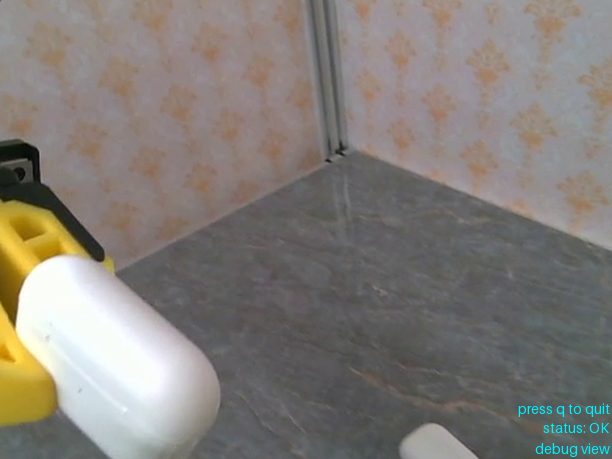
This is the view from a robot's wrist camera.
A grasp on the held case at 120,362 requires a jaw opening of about 3.6 centimeters.
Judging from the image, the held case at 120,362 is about 5.8 centimeters long.
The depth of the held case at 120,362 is 11.8 centimeters.
